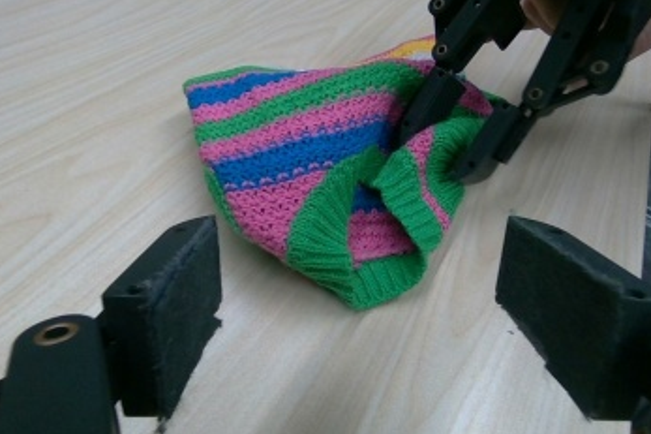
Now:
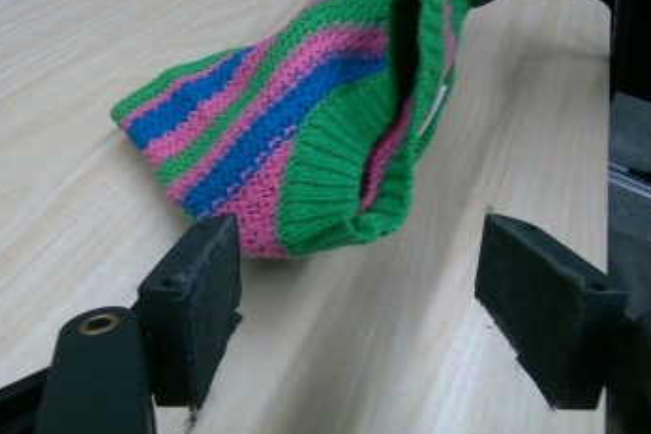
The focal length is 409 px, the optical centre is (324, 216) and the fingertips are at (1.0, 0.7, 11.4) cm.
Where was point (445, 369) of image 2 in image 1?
[467, 371]
